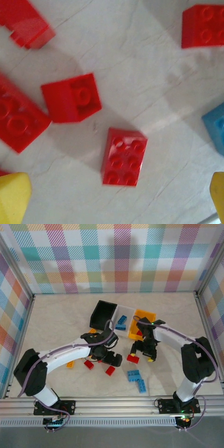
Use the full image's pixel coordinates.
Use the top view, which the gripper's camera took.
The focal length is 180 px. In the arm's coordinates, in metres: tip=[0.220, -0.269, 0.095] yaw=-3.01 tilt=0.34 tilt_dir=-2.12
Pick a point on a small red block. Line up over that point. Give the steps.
Small red block: pixel (71, 97)
Where the gripper would land: (101, 135)
Offset right in the image ≈ -0.023 m
Offset up in the image ≈ 0.039 m
Image right, in the arm's axes = (cos(yaw), sin(yaw)) = (cos(-3.01), sin(-3.01)) = (-0.991, -0.131)
Image up, in the arm's axes = (-sin(yaw), cos(yaw)) = (0.131, -0.991)
Move = offset right × image right + offset up × image up = -0.023 × (-0.991, -0.131) + 0.039 × (0.131, -0.991) = (0.028, -0.036) m
New position = tip + move = (0.220, -0.269) + (0.028, -0.036) = (0.248, -0.305) m
Distance to move = √(0.028² + (-0.036)²) = 0.046 m
Lined up to begin with (within 0.02 m)? 0.046 ≥ 0.02, so no
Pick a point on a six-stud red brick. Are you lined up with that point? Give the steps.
Six-stud red brick: pixel (124, 156)
Where the gripper would land: (101, 135)
Offset right in the image ≈ 0.016 m
Offset up in the image ≈ -0.013 m
Image right, in the arm's axes = (cos(yaw), sin(yaw)) = (cos(-3.01), sin(-3.01)) = (-0.991, -0.131)
Image up, in the arm's axes = (-sin(yaw), cos(yaw)) = (0.131, -0.991)
Move = offset right × image right + offset up × image up = 0.016 × (-0.991, -0.131) + (-0.013) × (0.131, -0.991) = (-0.018, 0.011) m
New position = tip + move = (0.220, -0.269) + (-0.018, 0.011) = (0.202, -0.258) m
Distance to move = √((-0.018)² + 0.011²) = 0.021 m
Lined up (within 0.02 m)? 0.021 ≥ 0.02, so no
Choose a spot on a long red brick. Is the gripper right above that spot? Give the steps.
Long red brick: pixel (5, 112)
Where the gripper would land: (101, 135)
Offset right in the image ≈ -0.070 m
Offset up in the image ≈ 0.029 m
Image right, in the arm's axes = (cos(yaw), sin(yaw)) = (cos(-3.01), sin(-3.01)) = (-0.991, -0.131)
Image up, in the arm's axes = (-sin(yaw), cos(yaw)) = (0.131, -0.991)
Move = offset right × image right + offset up × image up = -0.070 × (-0.991, -0.131) + 0.029 × (0.131, -0.991) = (0.073, -0.020) m
New position = tip + move = (0.220, -0.269) + (0.073, -0.020) = (0.293, -0.289) m
Distance to move = √(0.073² + (-0.020)²) = 0.076 m
Lined up (within 0.02 m)? 0.076 ≥ 0.02, so no
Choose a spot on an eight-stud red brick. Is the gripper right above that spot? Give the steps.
Eight-stud red brick: pixel (219, 25)
Where the gripper would land: (101, 135)
Offset right in the image ≈ 0.094 m
Offset up in the image ≈ 0.092 m
Image right, in the arm's axes = (cos(yaw), sin(yaw)) = (cos(-3.01), sin(-3.01)) = (-0.991, -0.131)
Image up, in the arm's axes = (-sin(yaw), cos(yaw)) = (0.131, -0.991)
Move = offset right × image right + offset up × image up = 0.094 × (-0.991, -0.131) + 0.092 × (0.131, -0.991) = (-0.081, -0.103) m
New position = tip + move = (0.220, -0.269) + (-0.081, -0.103) = (0.139, -0.372) m
Distance to move = √((-0.081)² + (-0.103)²) = 0.131 m
Lined up (within 0.02 m)? 0.131 ≥ 0.02, so no
